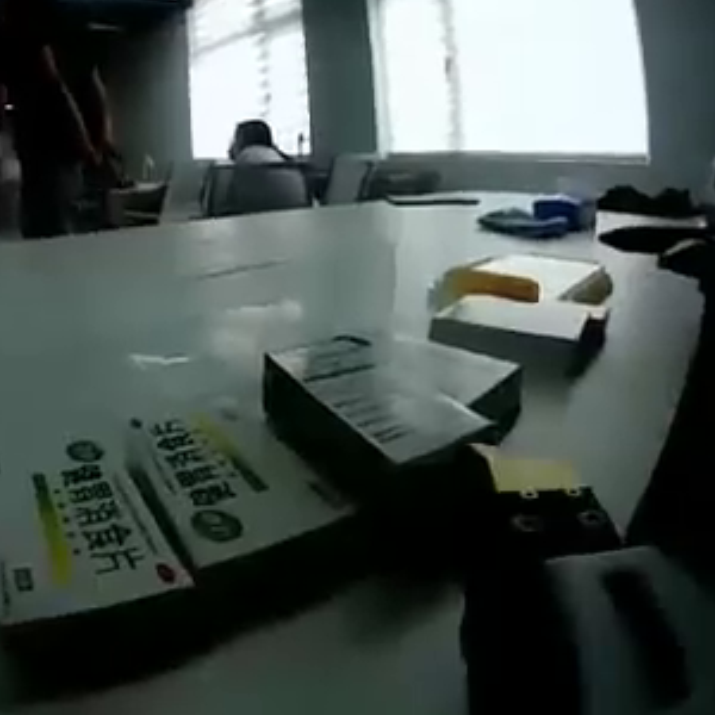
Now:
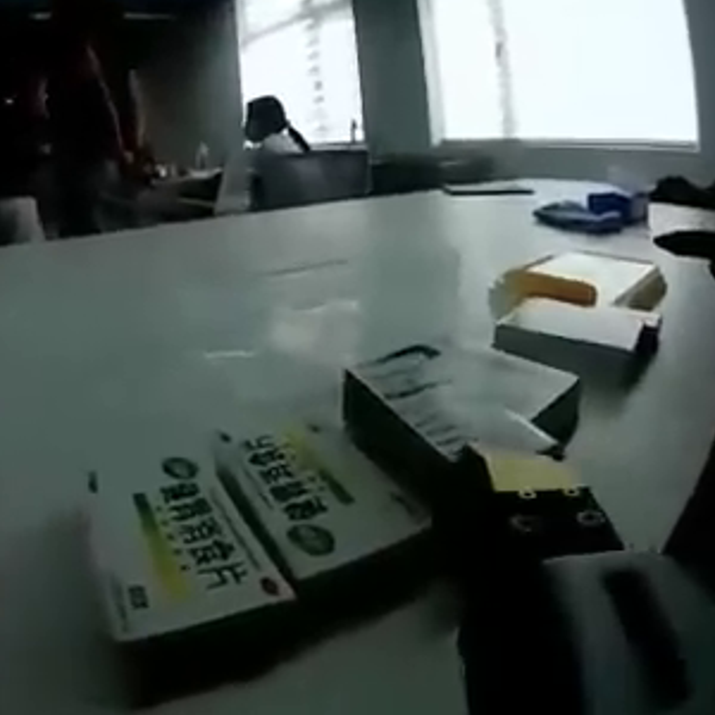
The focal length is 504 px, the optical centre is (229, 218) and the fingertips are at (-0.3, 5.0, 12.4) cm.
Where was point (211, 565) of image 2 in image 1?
[105, 549]
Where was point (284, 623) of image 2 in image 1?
[185, 613]
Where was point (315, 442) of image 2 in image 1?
[230, 429]
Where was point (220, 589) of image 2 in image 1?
[112, 574]
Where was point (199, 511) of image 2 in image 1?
[99, 494]
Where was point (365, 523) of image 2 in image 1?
[278, 510]
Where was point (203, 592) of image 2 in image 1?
[93, 576]
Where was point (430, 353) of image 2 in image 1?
[360, 343]
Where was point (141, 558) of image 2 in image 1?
[33, 541]
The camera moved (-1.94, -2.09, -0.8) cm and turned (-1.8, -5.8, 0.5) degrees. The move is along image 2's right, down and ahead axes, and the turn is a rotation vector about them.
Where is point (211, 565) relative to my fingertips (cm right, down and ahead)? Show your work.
Match in image 1: (105, 549)
Lens distortion: too large to triangulate
Depth by eye ≈ 15.4 cm
Right of the camera ≈ -0.7 cm
Down from the camera ≈ 12.8 cm
Offset = (right, down, depth) - fingertips = (-0.7, 12.8, 15.4) - (-0.3, 5.0, 12.4) = (-0.4, 7.8, 3.0) cm
Between the fingers? no
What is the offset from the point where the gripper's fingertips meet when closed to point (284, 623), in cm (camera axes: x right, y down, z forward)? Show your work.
Match in image 1: (185, 613)
Lens distortion: too large to triangulate
Depth by eye ≈ 14.1 cm
Right of the camera ≈ 2.0 cm
Down from the camera ≈ 15.0 cm
Offset = (right, down, depth) - fingertips = (2.0, 15.0, 14.1) - (-0.3, 5.0, 12.4) = (2.3, 10.0, 1.7) cm
Between the fingers? no
